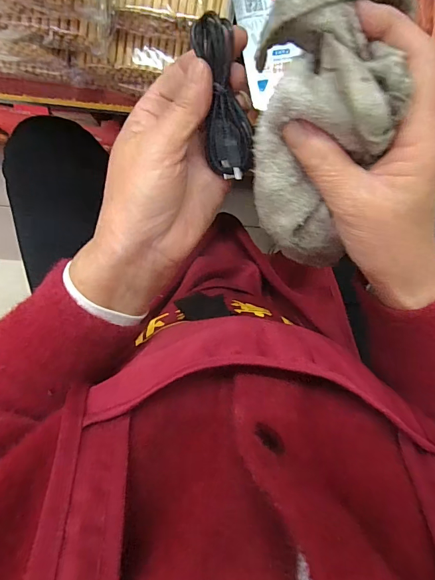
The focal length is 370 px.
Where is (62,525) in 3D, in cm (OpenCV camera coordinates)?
(-5.5, 8.3, 14.1)

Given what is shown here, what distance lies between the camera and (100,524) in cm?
14.3

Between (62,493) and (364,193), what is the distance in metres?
0.189

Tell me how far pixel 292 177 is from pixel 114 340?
155mm

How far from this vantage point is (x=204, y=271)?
522 millimetres

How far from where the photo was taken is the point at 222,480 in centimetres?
17.1

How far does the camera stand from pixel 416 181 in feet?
0.591

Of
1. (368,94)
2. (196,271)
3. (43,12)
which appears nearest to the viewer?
(368,94)

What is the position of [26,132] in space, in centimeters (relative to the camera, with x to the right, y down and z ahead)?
(-22.2, -18.6, 43.7)

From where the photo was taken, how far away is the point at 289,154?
0.203 metres

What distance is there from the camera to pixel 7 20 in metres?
0.281

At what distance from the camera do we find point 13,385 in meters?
0.263

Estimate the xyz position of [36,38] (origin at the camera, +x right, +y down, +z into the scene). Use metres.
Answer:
(-0.147, -0.206, 0.297)

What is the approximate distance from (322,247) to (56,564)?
0.654ft

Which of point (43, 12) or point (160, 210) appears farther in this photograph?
point (43, 12)

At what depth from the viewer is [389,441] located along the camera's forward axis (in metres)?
0.203

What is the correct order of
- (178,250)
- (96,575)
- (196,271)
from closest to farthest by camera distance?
1. (96,575)
2. (178,250)
3. (196,271)

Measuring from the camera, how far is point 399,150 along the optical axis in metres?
0.180

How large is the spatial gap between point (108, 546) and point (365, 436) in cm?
13.7

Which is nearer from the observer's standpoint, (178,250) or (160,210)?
(160,210)

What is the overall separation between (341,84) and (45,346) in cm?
23.1

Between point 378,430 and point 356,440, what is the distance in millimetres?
15

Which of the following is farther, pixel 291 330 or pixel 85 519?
pixel 291 330
